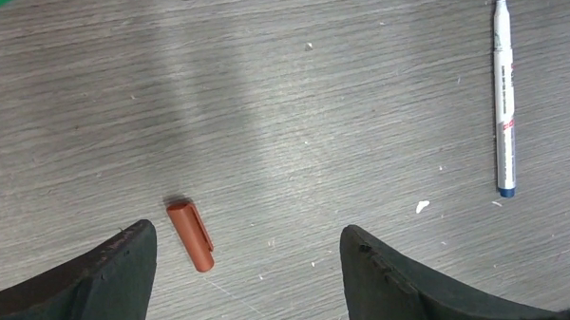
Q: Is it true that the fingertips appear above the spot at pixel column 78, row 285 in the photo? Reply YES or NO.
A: YES
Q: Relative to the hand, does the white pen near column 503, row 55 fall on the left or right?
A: right
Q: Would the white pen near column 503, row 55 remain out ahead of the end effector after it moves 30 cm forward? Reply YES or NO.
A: NO
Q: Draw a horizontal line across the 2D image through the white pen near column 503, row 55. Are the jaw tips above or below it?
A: below
